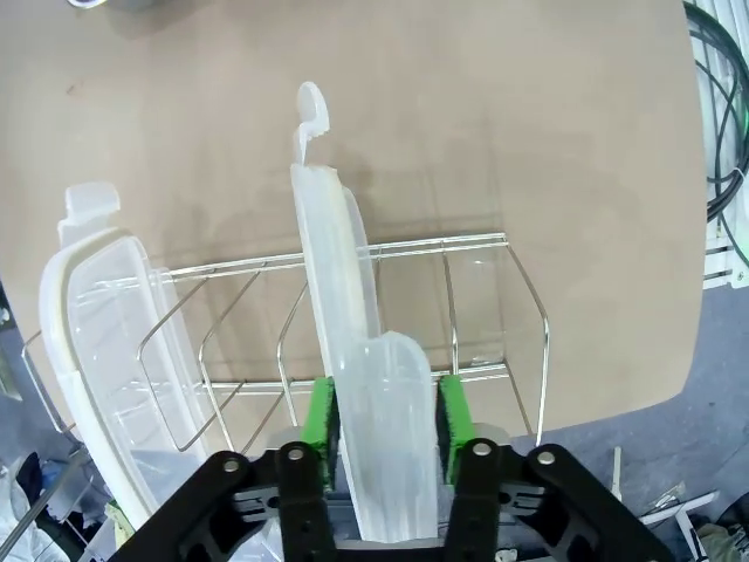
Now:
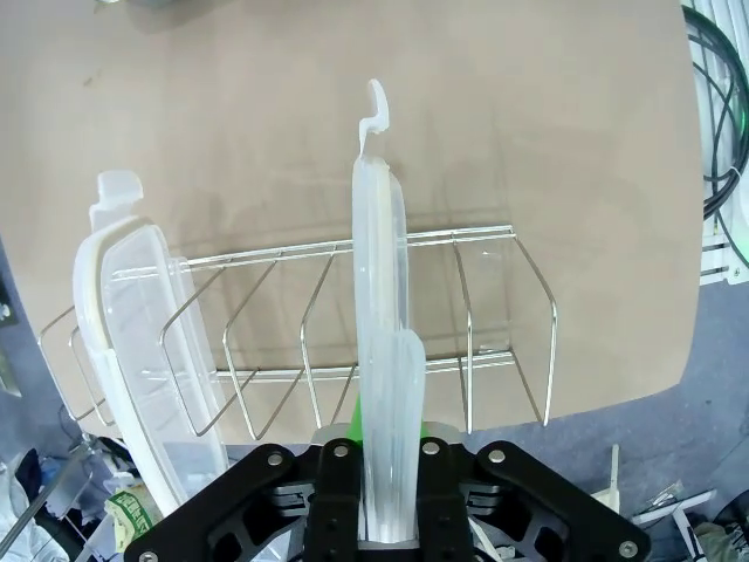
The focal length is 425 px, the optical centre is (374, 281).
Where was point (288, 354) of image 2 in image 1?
[274, 366]
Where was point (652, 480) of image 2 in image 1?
[654, 482]
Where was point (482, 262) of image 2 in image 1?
[474, 272]
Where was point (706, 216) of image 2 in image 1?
[709, 218]
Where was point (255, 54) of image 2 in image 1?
[236, 57]
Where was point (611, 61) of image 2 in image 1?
[608, 59]
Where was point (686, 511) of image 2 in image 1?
[689, 512]
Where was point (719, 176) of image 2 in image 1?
[722, 177]
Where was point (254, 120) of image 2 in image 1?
[235, 125]
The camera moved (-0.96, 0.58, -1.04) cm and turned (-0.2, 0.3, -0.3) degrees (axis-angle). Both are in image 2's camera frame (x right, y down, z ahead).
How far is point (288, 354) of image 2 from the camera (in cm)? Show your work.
In image 1: (274, 366)
Lens distortion: small
With the camera's turn undone = (274, 366) rotated by (0.2, -0.3, 0.3) degrees = (271, 364)
Parallax in x = 271 - 288 = -17 px
Pixels from centre = 271 - 374 = -103 px
Depth = (focal length · move right - pixels from centre · move ahead) / parallax = (425 · (-0.96) - (-103) · (-1.04)) / (-17) = (-408 - 107.12) / (-17) = -515.12 / (-17) = 30.3 cm
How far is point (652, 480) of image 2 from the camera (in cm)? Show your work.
In image 1: (654, 482)
Lens distortion: too large to triangulate
Depth ≈ 139.1 cm
